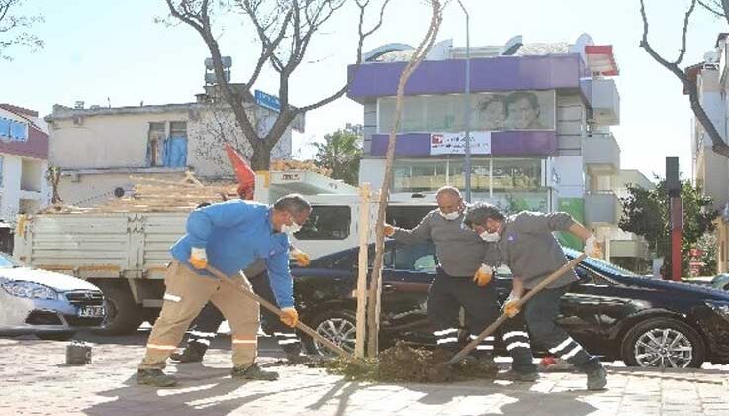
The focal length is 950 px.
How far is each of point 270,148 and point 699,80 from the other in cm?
3766

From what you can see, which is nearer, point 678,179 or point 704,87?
point 678,179

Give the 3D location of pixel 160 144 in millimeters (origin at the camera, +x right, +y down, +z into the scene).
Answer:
(-8299, -2599, 38656)

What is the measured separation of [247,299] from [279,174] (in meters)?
5.86

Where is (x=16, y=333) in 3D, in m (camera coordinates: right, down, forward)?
(-4.09, 1.47, 11.16)

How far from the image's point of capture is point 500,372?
8.09 metres

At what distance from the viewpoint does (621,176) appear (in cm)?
6131

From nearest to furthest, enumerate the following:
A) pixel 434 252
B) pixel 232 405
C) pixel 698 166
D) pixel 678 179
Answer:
pixel 232 405, pixel 434 252, pixel 678 179, pixel 698 166

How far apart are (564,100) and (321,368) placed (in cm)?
3169

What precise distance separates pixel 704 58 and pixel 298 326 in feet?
175

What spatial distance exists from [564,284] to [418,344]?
2.48m

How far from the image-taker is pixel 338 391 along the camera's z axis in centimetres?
688

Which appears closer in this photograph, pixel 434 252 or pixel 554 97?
pixel 434 252

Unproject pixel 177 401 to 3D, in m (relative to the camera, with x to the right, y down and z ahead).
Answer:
(-1.26, 1.30, 6.40)

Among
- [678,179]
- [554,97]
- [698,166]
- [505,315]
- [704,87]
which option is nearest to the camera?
[505,315]

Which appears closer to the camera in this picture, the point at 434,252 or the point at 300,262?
the point at 300,262

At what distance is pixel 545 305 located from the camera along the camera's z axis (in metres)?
7.49

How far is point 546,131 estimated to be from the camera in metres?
37.1

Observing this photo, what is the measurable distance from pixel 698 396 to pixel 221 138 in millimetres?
31312

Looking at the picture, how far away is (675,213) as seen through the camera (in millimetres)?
17812

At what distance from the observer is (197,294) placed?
23.5 ft

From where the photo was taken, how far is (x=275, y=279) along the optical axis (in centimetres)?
770

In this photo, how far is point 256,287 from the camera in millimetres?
9031
